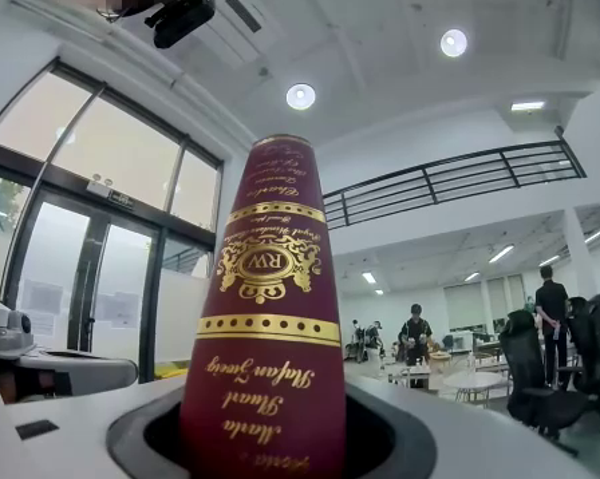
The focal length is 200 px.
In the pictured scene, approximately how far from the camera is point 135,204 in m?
2.188

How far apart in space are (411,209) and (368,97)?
2928 mm

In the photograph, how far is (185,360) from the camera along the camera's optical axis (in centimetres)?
227.7

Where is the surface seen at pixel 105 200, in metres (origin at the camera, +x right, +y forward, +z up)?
(-2.306, 1.796, 0.583)

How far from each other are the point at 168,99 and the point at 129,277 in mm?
3041

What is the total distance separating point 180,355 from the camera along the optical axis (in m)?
2.237

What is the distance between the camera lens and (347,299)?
320.59 inches

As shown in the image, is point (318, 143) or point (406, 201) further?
point (318, 143)

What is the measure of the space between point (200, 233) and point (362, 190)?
3092 millimetres

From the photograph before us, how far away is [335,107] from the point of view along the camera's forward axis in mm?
4414

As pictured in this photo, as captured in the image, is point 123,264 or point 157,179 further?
point 157,179

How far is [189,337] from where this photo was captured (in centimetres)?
246.5

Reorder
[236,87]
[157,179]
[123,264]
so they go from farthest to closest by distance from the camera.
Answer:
[236,87], [157,179], [123,264]

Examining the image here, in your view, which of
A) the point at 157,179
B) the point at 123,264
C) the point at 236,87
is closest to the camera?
the point at 123,264

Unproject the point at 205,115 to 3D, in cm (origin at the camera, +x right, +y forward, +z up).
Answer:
(-172.0, 341.7, 245.9)

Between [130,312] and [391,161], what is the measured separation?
499.9 centimetres

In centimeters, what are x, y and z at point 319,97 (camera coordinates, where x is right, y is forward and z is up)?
(50.6, 423.1, 322.1)

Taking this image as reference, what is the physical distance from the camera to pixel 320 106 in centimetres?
438.4

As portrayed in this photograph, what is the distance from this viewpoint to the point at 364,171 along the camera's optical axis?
4.075m

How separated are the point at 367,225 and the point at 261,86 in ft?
11.751

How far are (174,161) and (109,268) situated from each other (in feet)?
7.287

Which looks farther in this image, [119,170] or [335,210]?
[335,210]

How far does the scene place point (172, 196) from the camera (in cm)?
282.1
